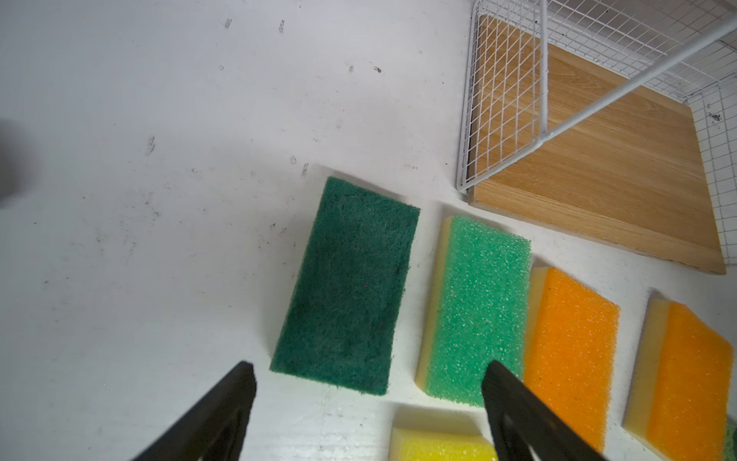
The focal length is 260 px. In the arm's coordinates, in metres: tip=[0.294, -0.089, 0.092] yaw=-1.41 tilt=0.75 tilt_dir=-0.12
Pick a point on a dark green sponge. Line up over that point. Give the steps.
Dark green sponge: at (334, 346)
Spot straight below the gripper: (338, 344)
Offset right in the image ≈ -0.002 m
Offset up in the image ≈ -0.002 m
Image right, in the arm's axes = (cos(yaw), sin(yaw)) = (cos(-1.41), sin(-1.41)) = (0.160, -0.987)
Image up, in the arm's axes = (-sin(yaw), cos(yaw)) = (0.987, 0.160)
Move = offset right · image right + offset up · image up = -0.002 · (0.160, -0.987) + (-0.002) · (0.987, 0.160) = (-0.002, 0.002) m
New position = tip + move = (0.294, -0.089) + (-0.002, 0.002) = (0.292, -0.087) m
Length of the move = √((-0.002)² + 0.002²) = 0.003 m
Lined up to begin with (within 0.02 m)? 0.003 < 0.02, so yes
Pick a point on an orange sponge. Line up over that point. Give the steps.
Orange sponge: at (658, 400)
Spot straight below the gripper: (338, 344)
Offset right in the image ≈ 0.264 m
Offset up in the image ≈ -0.054 m
Image right, in the arm's axes = (cos(yaw), sin(yaw)) = (cos(-1.41), sin(-1.41)) = (0.160, -0.987)
Image up, in the arm's axes = (-sin(yaw), cos(yaw)) = (0.987, 0.160)
Move = offset right · image right + offset up · image up = 0.264 · (0.160, -0.987) + (-0.054) · (0.987, 0.160) = (-0.011, -0.269) m
New position = tip + move = (0.294, -0.089) + (-0.011, -0.269) = (0.283, -0.358) m
Length of the move = √((-0.011)² + (-0.269)²) = 0.269 m
Lined up to begin with (within 0.02 m)? 0.269 ≥ 0.02, so no
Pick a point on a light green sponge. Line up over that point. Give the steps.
Light green sponge: at (477, 311)
Spot straight below the gripper: (338, 344)
Offset right in the image ≈ 0.098 m
Offset up in the image ≈ 0.015 m
Image right, in the arm's axes = (cos(yaw), sin(yaw)) = (cos(-1.41), sin(-1.41)) = (0.160, -0.987)
Image up, in the arm's axes = (-sin(yaw), cos(yaw)) = (0.987, 0.160)
Move = offset right · image right + offset up · image up = 0.098 · (0.160, -0.987) + 0.015 · (0.987, 0.160) = (0.030, -0.094) m
New position = tip + move = (0.294, -0.089) + (0.030, -0.094) = (0.324, -0.183) m
Length of the move = √(0.030² + (-0.094)²) = 0.099 m
Lined up to begin with (within 0.02 m)? 0.099 ≥ 0.02, so no
